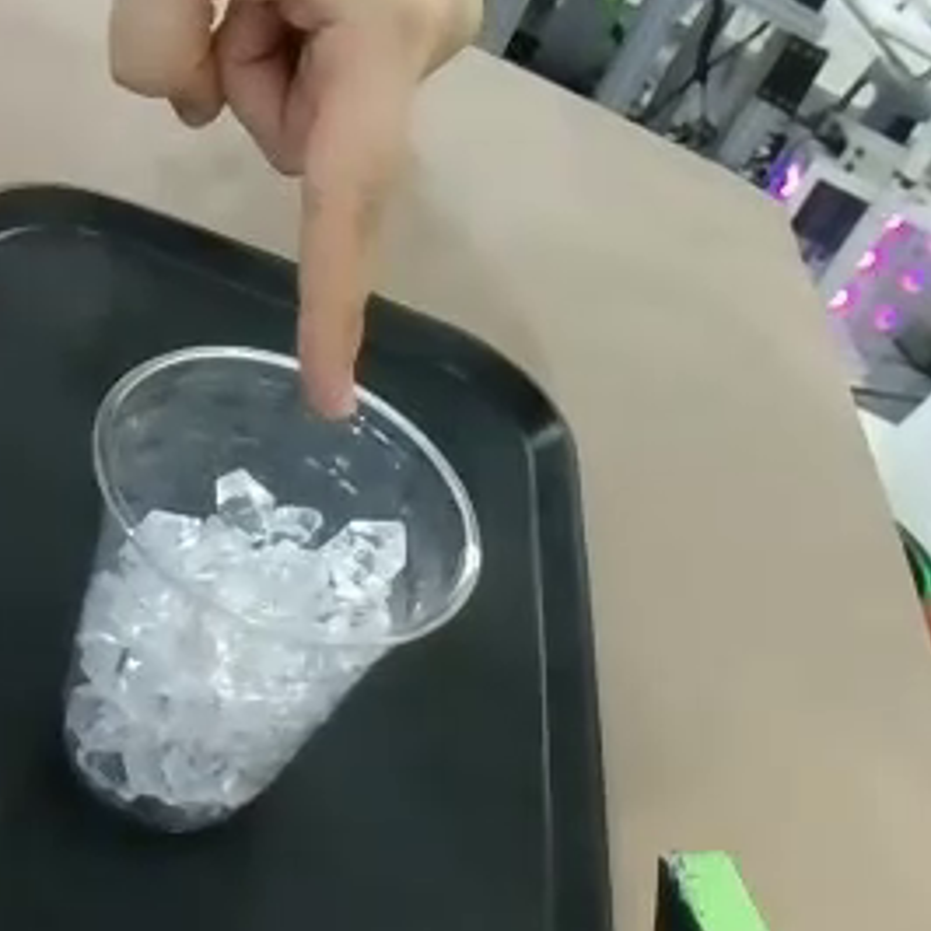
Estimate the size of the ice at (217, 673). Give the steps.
True size ≈ 9.0 cm
Endpoints: (168, 824), (275, 502)
Size in the image = √((275 - 168)² + (824 - 502)²) = 339 px
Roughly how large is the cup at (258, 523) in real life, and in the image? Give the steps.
True size ≈ 11.0 cm
Endpoints: (68, 700), (387, 405)
Size in the image = √((387 - 68)² + (700 - 405)²) = 434 px
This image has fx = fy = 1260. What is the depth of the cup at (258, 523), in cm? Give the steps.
Depth = focal length · true size / size in the image = 1260 · 11.0 / 434 = 31.9 cm
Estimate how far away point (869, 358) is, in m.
2.700
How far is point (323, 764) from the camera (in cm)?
37.2
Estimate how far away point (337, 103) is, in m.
0.259
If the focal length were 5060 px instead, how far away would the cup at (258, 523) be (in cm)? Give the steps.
Depth = focal length · true size / size in the image = 5060 · 11.0 / 434 = 128.2 cm
